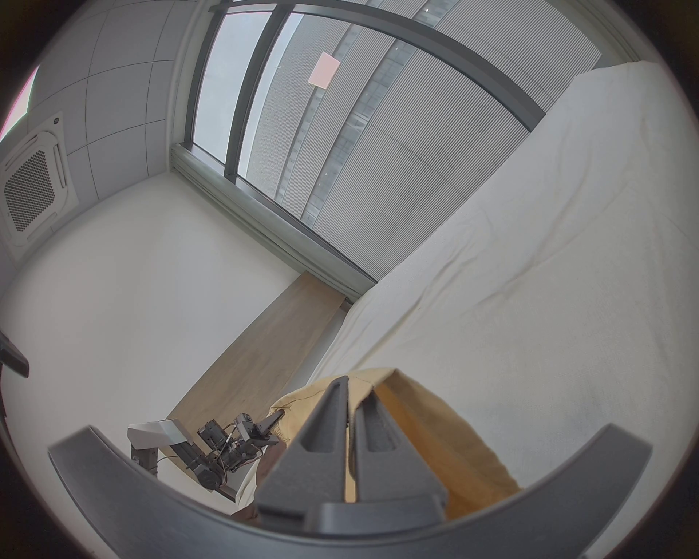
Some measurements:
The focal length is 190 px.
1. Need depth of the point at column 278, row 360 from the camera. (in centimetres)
100.3 centimetres
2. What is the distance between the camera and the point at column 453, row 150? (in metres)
0.771 metres
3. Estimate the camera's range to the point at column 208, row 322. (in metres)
0.984 metres
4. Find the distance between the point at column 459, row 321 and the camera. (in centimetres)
32.1 centimetres
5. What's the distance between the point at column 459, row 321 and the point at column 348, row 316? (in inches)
40.2 inches
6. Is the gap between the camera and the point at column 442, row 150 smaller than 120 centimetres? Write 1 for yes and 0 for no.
1
